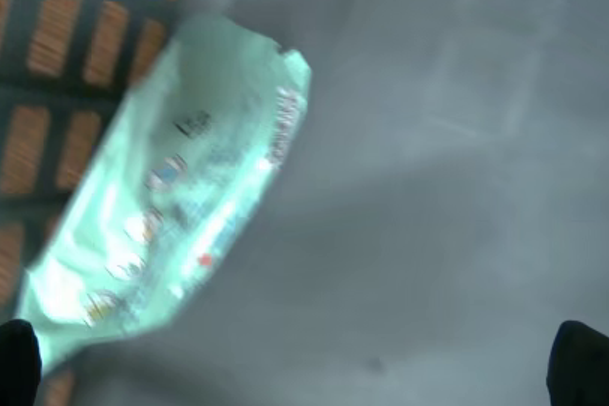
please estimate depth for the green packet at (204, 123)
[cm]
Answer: Approx. 17 cm.
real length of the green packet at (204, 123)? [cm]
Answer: Approx. 13 cm.
